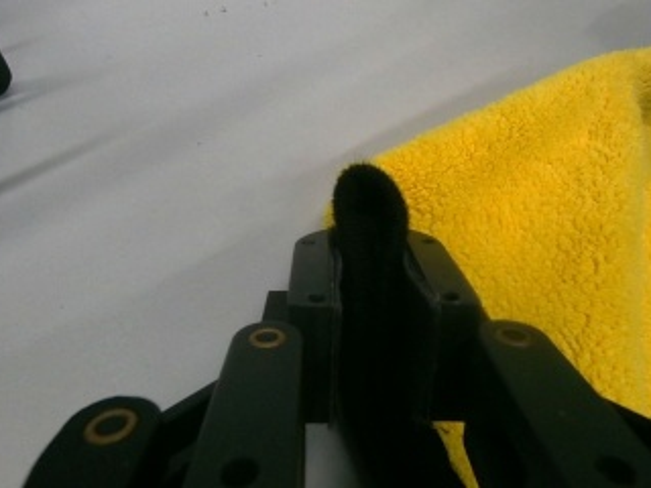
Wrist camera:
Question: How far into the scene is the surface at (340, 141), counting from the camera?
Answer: roughly 0.14 m

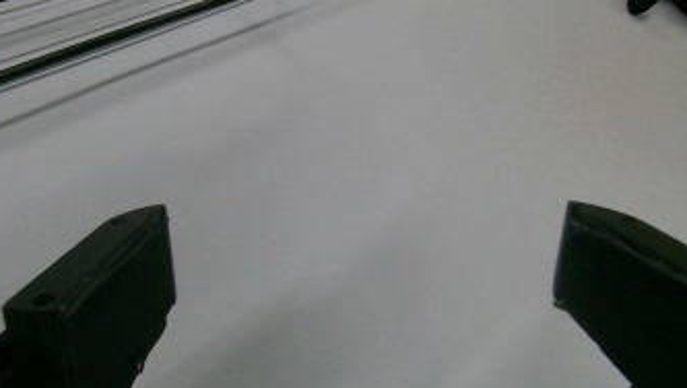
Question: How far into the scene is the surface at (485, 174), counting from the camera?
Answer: roughly 0.19 m

